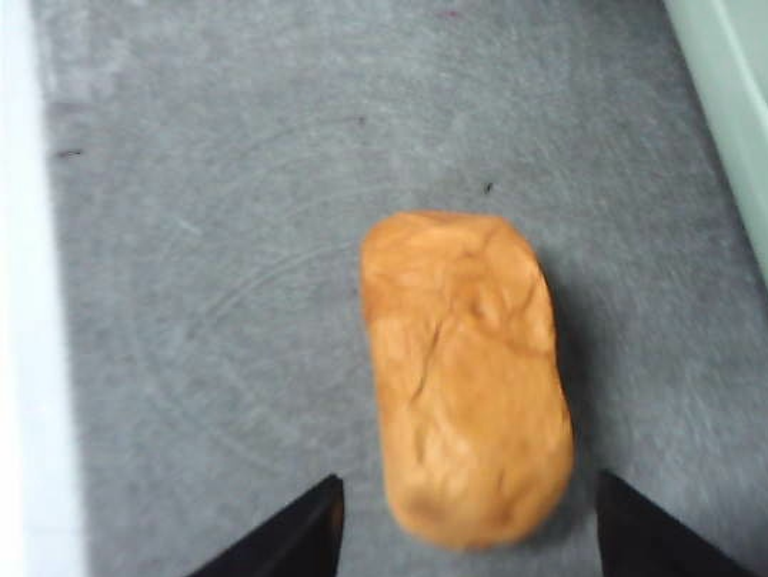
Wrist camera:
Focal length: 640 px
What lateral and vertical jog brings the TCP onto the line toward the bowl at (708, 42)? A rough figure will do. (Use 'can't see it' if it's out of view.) can't see it
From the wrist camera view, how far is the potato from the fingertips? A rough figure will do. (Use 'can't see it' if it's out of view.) 4 cm
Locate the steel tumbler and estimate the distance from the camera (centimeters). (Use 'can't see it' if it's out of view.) can't see it
